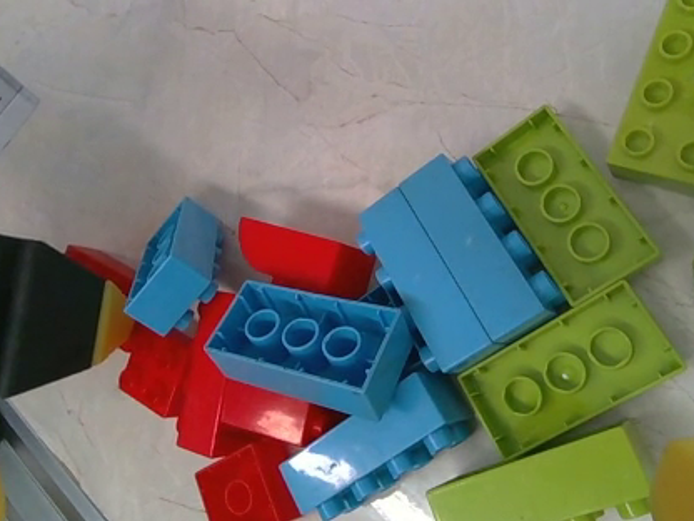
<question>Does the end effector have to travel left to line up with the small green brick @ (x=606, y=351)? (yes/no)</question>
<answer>no</answer>
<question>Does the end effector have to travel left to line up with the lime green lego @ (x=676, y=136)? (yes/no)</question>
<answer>no</answer>
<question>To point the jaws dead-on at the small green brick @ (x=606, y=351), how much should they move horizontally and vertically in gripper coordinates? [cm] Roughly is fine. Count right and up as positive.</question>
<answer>9, -5</answer>
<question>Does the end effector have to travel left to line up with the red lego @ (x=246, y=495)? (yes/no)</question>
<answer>yes</answer>
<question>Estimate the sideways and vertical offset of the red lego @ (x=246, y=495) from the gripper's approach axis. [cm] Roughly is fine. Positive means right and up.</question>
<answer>-3, -13</answer>
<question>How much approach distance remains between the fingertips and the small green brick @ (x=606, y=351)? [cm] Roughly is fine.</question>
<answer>10</answer>
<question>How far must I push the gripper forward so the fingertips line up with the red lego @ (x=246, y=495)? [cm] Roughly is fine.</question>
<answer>11</answer>
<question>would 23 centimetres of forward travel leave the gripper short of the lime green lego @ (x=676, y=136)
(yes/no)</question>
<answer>no</answer>
